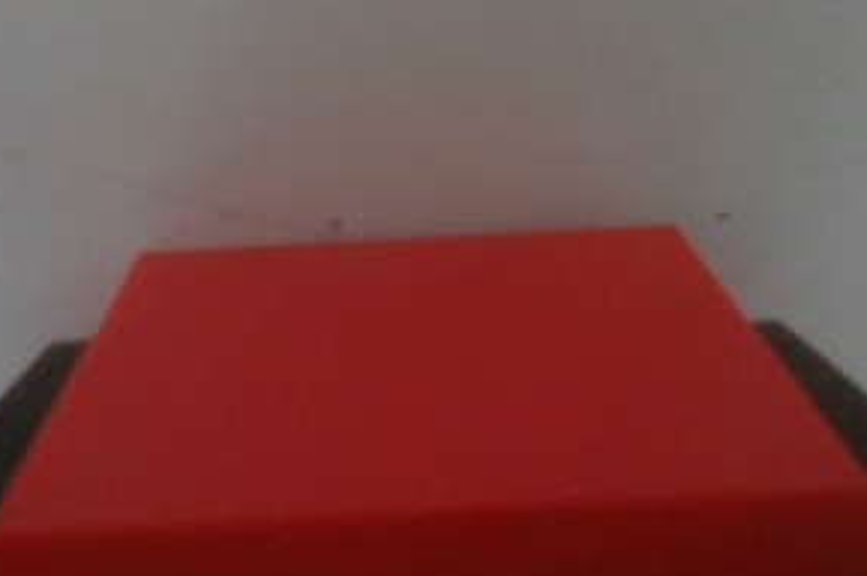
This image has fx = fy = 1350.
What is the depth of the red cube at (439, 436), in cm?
9.0
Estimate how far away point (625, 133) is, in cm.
12.4
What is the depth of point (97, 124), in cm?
11.6
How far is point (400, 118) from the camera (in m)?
0.12
